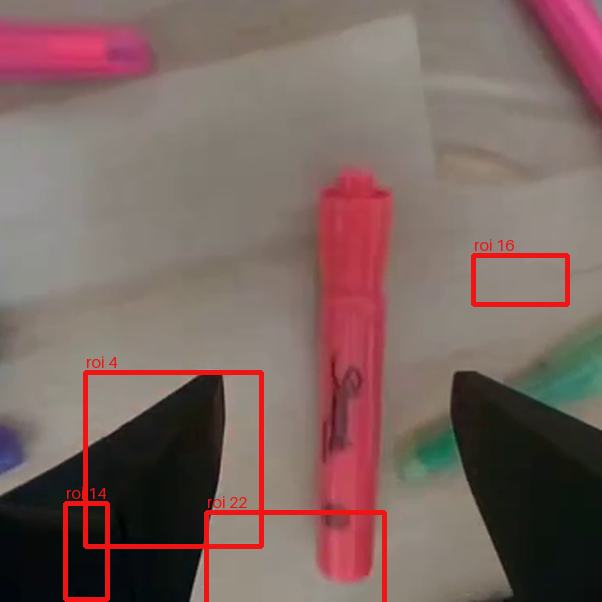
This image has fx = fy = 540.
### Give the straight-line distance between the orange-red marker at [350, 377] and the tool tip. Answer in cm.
3.3 centimetres.

